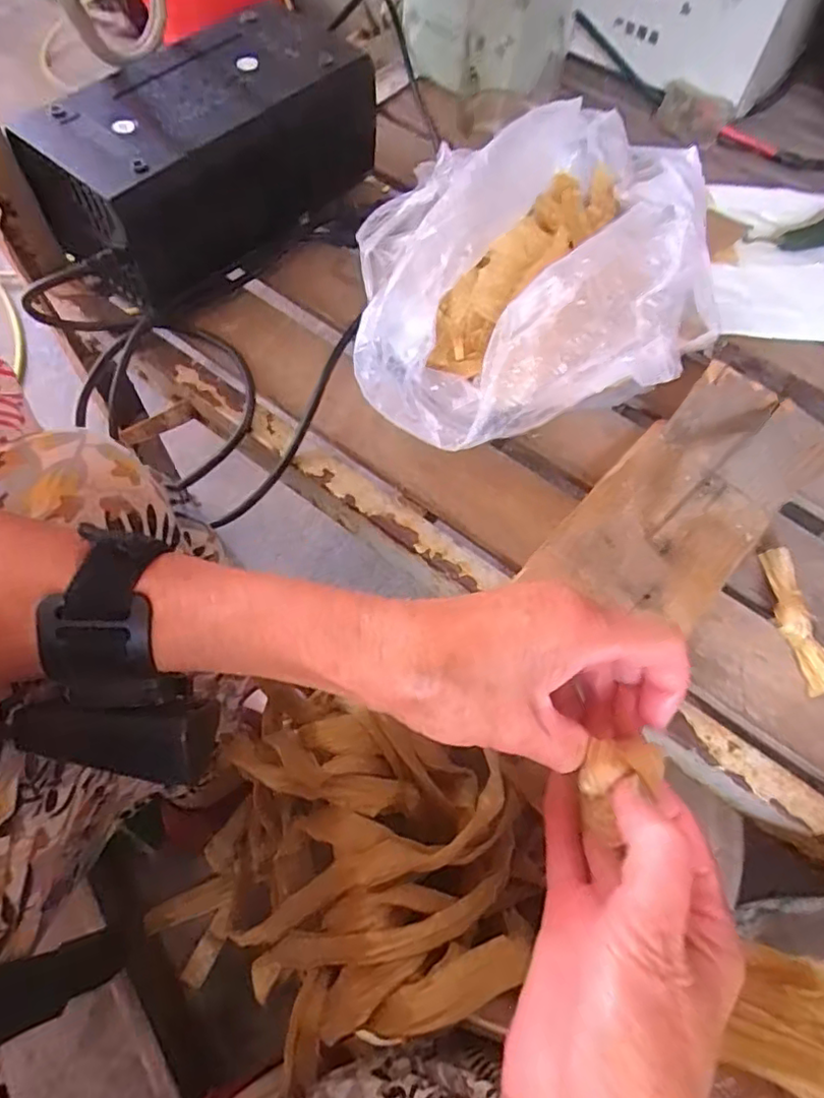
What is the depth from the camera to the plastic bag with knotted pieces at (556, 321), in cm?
38.5
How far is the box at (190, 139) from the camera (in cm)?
42.1
